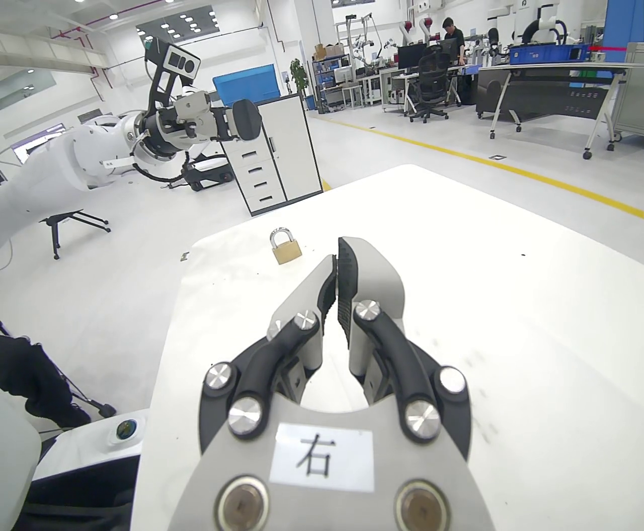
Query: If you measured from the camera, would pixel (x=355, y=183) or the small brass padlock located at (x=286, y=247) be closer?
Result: It's the small brass padlock located at (x=286, y=247).
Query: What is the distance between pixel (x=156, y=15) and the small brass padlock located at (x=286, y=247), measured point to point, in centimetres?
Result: Straight line: 697.0 cm.
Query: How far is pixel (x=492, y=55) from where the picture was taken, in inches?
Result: 108.0 in from the camera.
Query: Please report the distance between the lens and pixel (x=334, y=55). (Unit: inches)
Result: It's about 199.2 in away.
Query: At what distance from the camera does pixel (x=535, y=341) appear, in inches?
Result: Around 8.5 in.
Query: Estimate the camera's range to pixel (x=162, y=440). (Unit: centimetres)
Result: It's roughly 23.4 cm from the lens.
